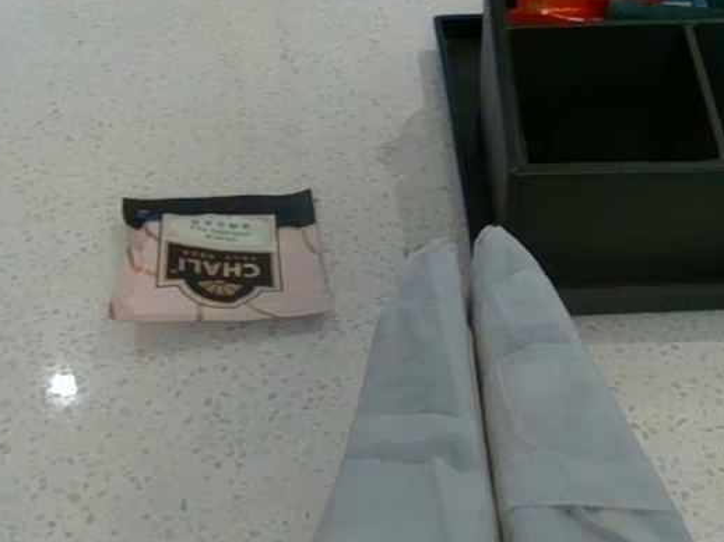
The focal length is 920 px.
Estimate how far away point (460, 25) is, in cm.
53.1
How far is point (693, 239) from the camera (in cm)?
36.2
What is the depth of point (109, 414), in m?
0.349
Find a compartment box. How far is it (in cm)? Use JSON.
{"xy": [706, 152], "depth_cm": 35.7}
